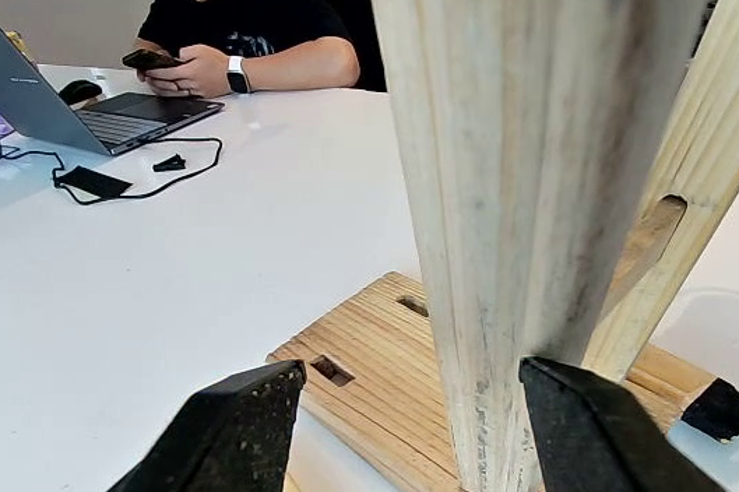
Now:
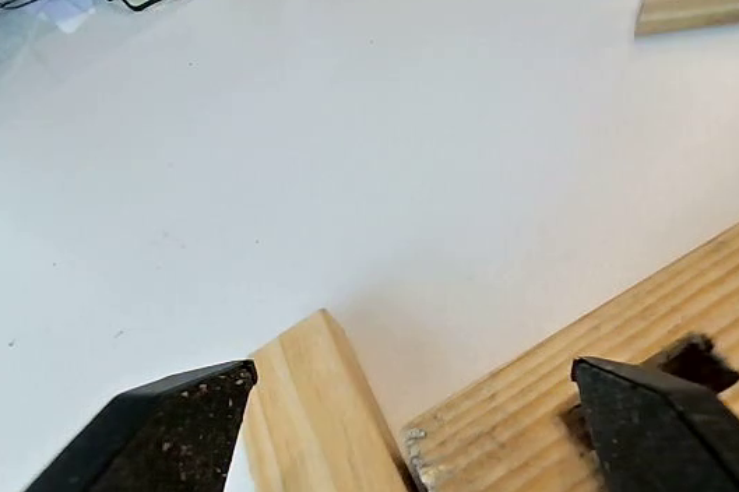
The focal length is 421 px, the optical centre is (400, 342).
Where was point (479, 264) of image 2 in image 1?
hidden
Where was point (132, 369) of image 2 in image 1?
out of view
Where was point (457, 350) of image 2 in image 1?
hidden
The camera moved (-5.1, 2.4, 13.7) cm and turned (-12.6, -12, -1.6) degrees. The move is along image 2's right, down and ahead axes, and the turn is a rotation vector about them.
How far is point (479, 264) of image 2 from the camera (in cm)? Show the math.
In image 1: hidden, so can't triangulate
Estimated depth ≈ 16.6 cm
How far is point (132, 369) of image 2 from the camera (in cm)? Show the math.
In image 1: out of view, so can't triangulate
Estimated depth ≈ 18.4 cm
